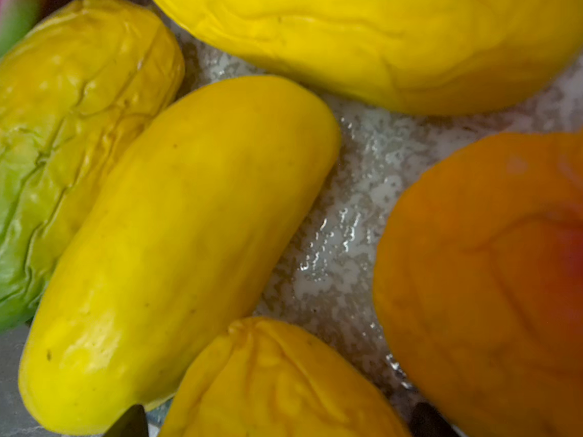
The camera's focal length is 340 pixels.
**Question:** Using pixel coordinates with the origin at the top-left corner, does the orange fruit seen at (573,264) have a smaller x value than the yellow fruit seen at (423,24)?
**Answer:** no

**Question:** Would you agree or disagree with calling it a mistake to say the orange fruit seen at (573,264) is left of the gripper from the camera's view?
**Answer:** agree

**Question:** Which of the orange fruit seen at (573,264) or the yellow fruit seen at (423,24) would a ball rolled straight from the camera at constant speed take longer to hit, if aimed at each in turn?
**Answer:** the yellow fruit

